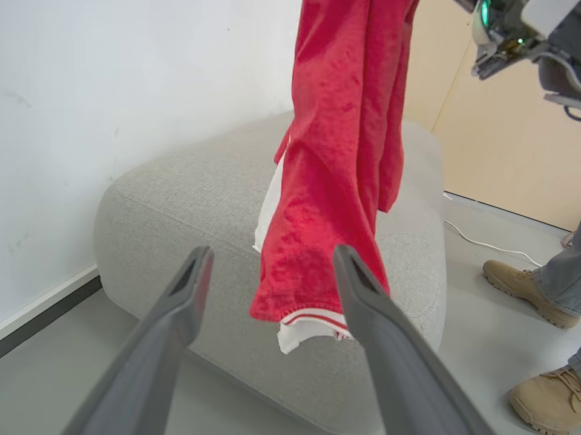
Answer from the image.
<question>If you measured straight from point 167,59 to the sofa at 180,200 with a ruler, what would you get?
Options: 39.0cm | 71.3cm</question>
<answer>39.0cm</answer>
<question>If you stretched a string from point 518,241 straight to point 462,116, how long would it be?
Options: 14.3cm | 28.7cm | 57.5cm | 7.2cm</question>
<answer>57.5cm</answer>
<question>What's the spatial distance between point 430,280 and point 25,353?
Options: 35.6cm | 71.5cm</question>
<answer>71.5cm</answer>
